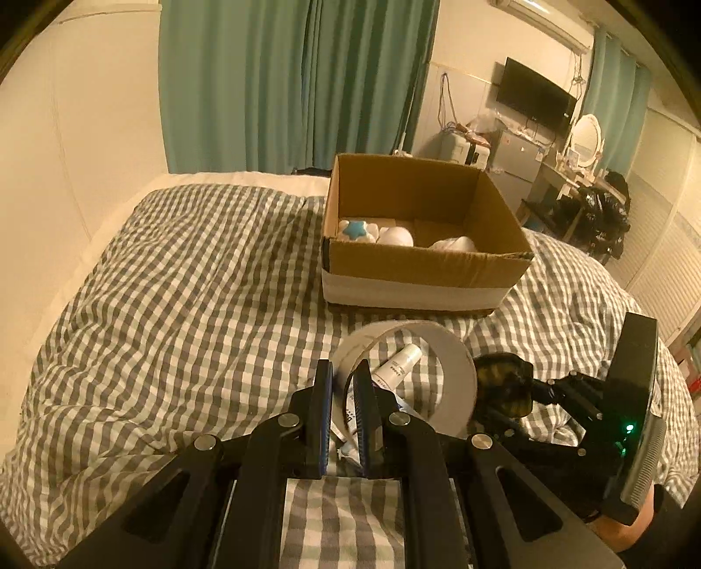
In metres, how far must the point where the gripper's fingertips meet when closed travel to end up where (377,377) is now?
0.12

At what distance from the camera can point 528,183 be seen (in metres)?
1.51

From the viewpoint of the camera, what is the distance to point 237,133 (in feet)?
3.38

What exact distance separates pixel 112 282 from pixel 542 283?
58.7 centimetres

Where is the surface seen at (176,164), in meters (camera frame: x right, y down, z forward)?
(-0.516, -0.426, 0.658)

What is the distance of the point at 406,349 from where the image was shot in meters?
0.27

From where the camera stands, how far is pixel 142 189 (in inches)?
20.96

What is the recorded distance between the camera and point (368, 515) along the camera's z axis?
0.13 m

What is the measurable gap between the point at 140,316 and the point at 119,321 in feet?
0.09

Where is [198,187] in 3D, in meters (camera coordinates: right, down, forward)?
(-0.276, -0.219, 0.441)

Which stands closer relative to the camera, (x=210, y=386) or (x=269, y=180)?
(x=210, y=386)

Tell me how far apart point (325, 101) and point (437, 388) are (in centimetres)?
224.4

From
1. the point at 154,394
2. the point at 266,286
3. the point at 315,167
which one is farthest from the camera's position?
the point at 315,167

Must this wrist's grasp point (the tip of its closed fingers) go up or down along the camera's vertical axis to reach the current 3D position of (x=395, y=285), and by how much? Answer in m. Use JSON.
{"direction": "up", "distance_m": 0.049}

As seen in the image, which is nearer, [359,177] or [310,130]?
[359,177]

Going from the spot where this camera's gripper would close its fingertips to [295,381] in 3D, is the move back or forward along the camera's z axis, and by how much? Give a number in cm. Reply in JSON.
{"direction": "forward", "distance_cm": 12.7}

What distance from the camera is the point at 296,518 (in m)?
0.12

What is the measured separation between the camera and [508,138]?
133.1cm

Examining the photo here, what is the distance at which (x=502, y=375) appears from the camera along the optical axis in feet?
0.63

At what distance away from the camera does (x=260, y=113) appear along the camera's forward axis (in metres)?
1.18

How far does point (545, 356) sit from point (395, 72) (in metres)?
2.22

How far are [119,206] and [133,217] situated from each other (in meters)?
0.16

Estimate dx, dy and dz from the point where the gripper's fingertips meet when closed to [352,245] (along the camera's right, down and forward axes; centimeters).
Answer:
(1.1, -8.1, 9.6)

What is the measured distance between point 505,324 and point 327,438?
0.30 metres

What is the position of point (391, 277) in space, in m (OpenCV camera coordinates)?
(0.049, -0.021, 0.252)

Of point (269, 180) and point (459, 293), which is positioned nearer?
point (459, 293)

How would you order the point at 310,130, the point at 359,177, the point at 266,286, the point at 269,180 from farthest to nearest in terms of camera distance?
the point at 310,130 → the point at 269,180 → the point at 359,177 → the point at 266,286
